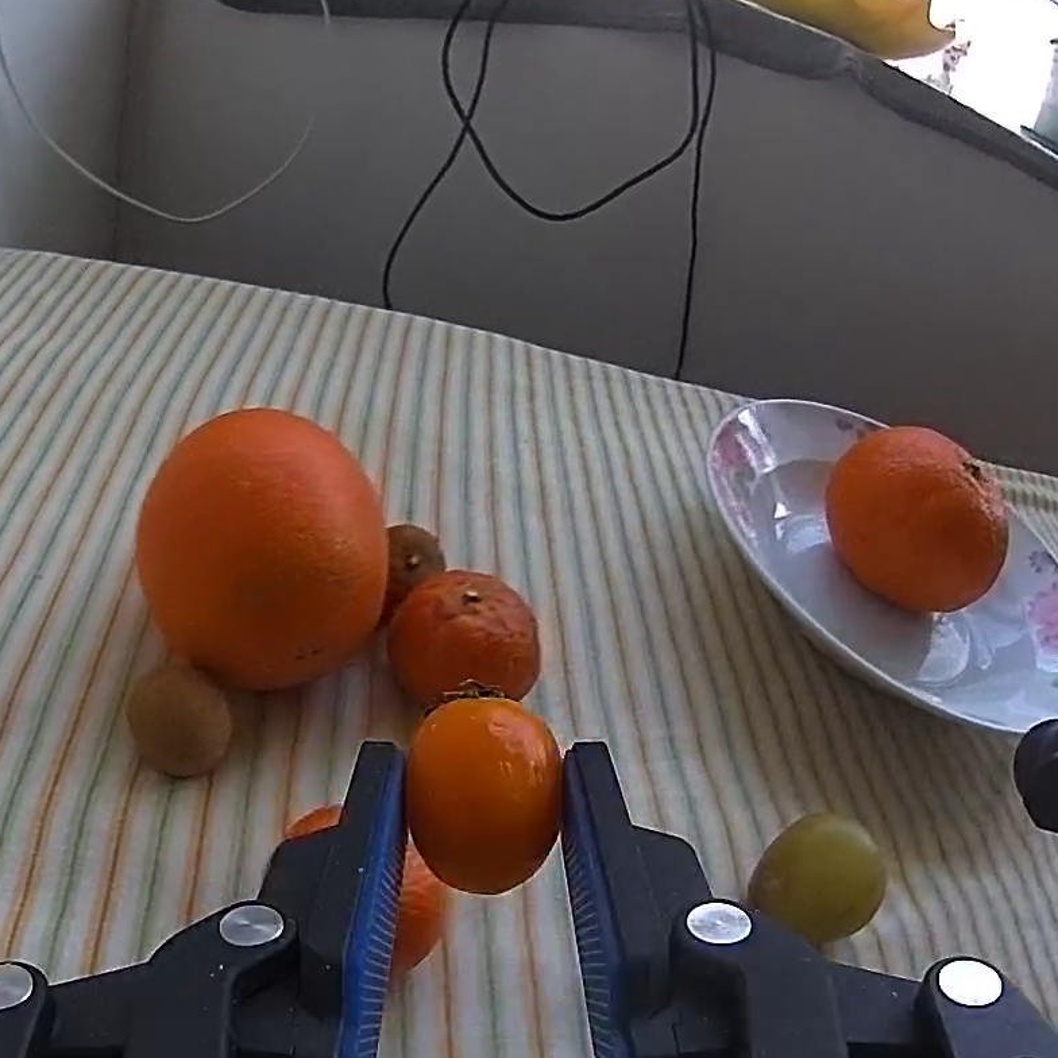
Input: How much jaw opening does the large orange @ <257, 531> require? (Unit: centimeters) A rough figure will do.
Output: 6 cm.
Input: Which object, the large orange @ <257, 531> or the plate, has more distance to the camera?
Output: The plate.
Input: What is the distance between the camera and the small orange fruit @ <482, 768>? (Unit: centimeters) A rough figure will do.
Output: 11 cm.
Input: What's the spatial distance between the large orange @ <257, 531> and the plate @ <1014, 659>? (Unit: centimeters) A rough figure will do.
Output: 27 cm.
